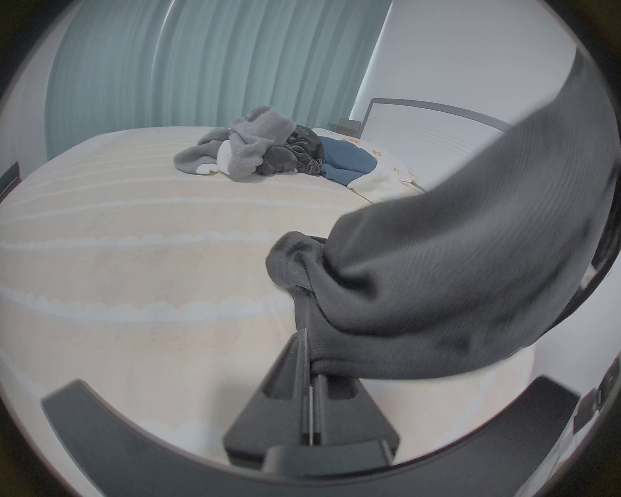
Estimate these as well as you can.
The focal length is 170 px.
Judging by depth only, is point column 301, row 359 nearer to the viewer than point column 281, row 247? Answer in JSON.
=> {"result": true}
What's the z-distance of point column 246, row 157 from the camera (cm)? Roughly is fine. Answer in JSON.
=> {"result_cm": 24}
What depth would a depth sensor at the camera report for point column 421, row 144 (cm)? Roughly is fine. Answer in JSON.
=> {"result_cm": 65}
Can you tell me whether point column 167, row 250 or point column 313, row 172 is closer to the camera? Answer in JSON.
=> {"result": "point column 167, row 250"}
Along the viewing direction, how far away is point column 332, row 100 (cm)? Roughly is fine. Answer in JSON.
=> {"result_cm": 117}
